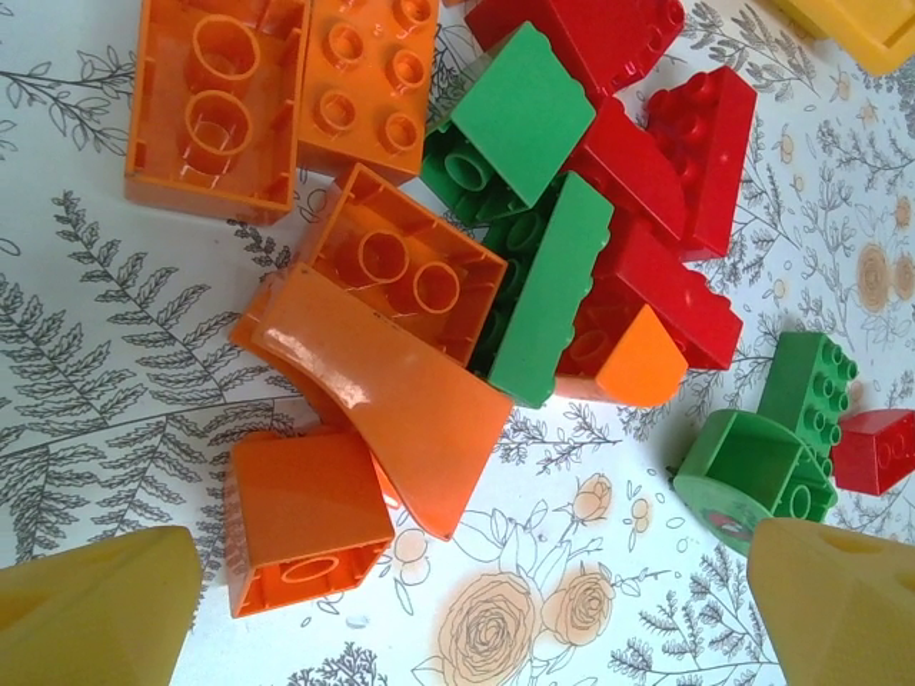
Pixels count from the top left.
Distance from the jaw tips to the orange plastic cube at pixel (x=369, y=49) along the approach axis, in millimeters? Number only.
82

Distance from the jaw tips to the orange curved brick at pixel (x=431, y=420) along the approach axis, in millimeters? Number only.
39

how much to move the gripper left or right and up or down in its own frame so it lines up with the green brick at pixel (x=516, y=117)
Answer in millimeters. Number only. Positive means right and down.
12, -62

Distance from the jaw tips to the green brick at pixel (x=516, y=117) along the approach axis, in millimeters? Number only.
84

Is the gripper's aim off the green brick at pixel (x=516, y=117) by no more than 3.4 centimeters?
No

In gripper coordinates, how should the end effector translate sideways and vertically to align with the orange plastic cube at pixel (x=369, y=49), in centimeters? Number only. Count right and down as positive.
-2.5, -7.8

